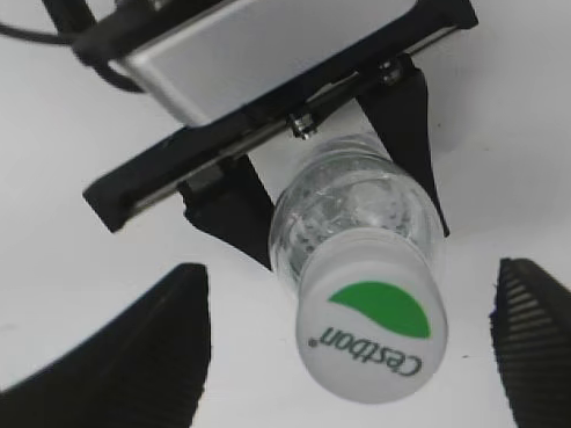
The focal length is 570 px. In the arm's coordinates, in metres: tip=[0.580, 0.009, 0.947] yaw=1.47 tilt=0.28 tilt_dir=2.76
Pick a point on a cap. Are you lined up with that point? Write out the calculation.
Cap: at (371, 332)
Where the gripper would land: (356, 304)
Error right in the image: about 0.002 m
Error up in the image: about 0.000 m
Image right, in the arm's axes = (cos(yaw), sin(yaw)) = (cos(1.47), sin(1.47)) = (0.101, 0.995)
Image up, in the arm's axes = (-sin(yaw), cos(yaw)) = (-0.995, 0.101)
Move = error right * image right + error up * image up = 0.002 * (0.101, 0.995) + 0.000 * (-0.995, 0.101) = (0.000, 0.002) m
New position = tip + move = (0.580, 0.009) + (0.000, 0.002) = (0.580, 0.011) m
Length of the move = sqrt(0.000^2 + 0.002^2) = 0.002 m
Lined up (within 0.02 m)? 0.002 < 0.02, so yes
